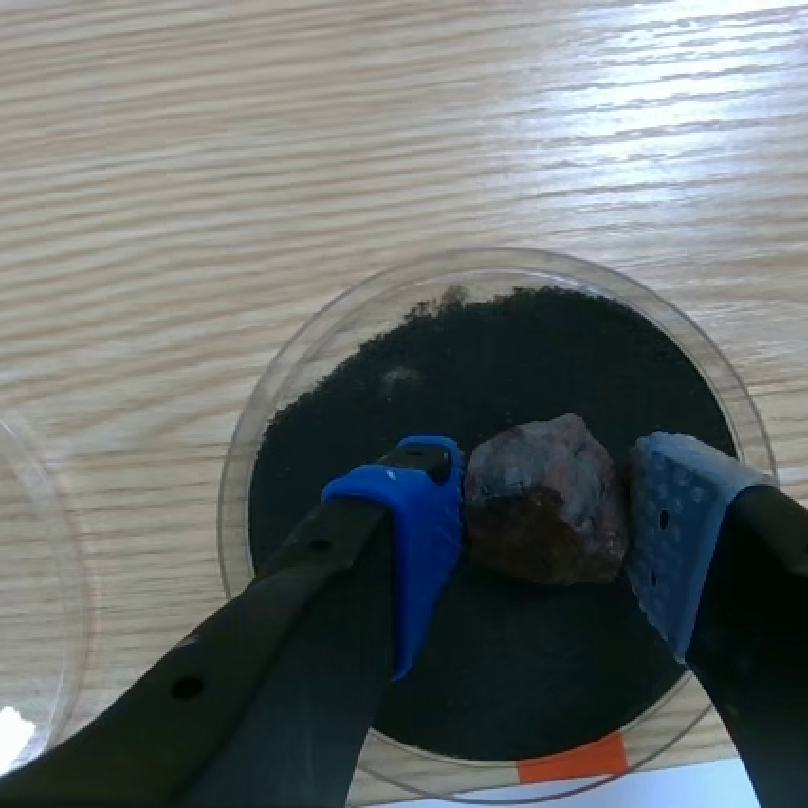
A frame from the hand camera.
(1) Before the grasp: does the mineral seen at column 535, row 497 fit within a 68 millimetres grip aperture? Return a boolean.
Solution: True
(2) What's the depth of the mineral seen at column 535, row 497 in this frame? I need it in millimeters.
Solution: 129 millimetres
